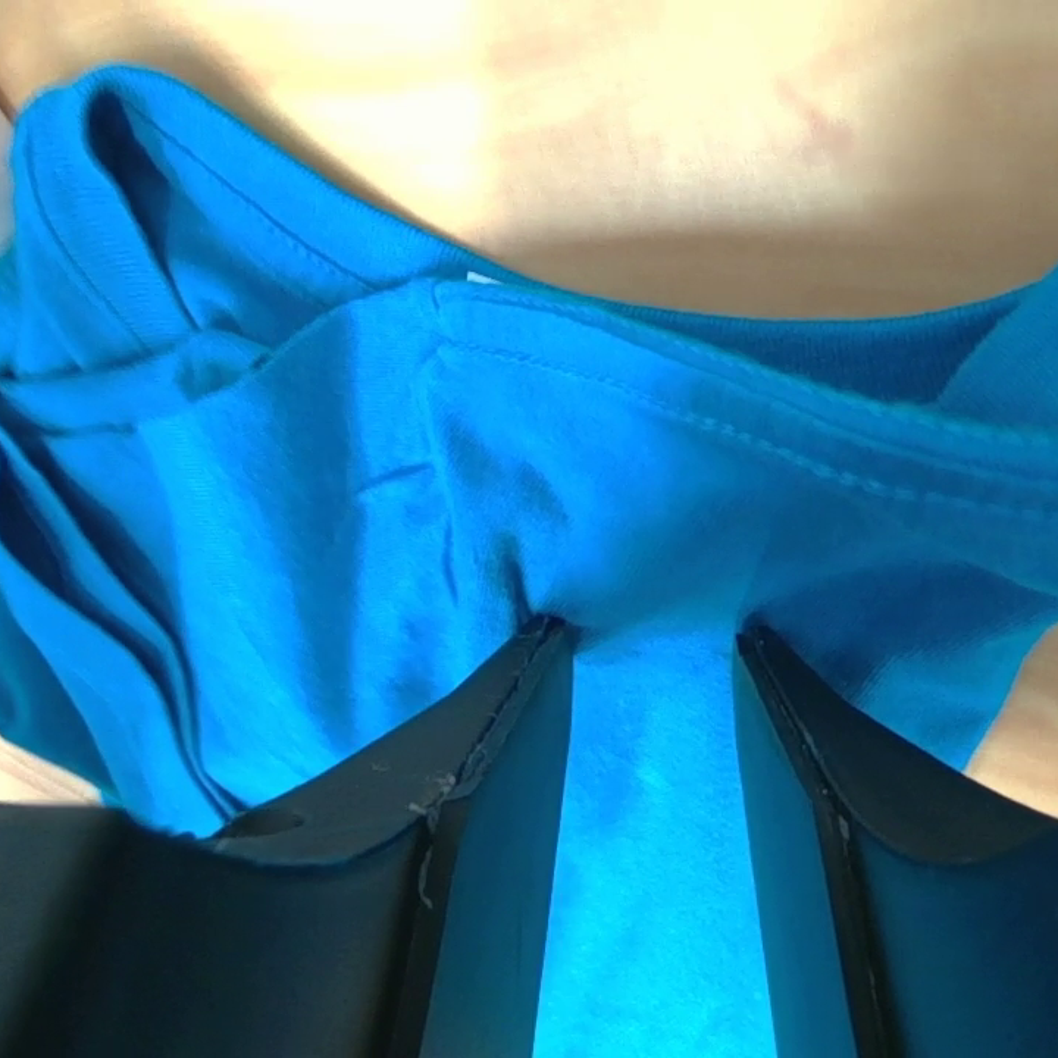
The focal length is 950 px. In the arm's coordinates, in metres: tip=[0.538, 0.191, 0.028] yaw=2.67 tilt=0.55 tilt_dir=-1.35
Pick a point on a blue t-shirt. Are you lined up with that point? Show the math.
Blue t-shirt: at (204, 490)
Where the gripper would land: (649, 635)
Error right in the picture ~ -0.079 m
Error up in the picture ~ 0.016 m
Picture right, in the arm's axes = (cos(yaw), sin(yaw)) = (cos(2.67), sin(2.67)) = (-0.891, 0.454)
Picture up, in the arm's axes = (-sin(yaw), cos(yaw)) = (-0.454, -0.891)
Move = error right * picture right + error up * picture up = -0.079 * (-0.891, 0.454) + 0.016 * (-0.454, -0.891) = (0.063, -0.050) m
New position = tip + move = (0.538, 0.191) + (0.063, -0.050) = (0.601, 0.141) m
Length of the move = sqrt(0.063**2 + (-0.050)**2) = 0.080 m
Lined up (within 0.02 m)? 0.080 >= 0.02, so no
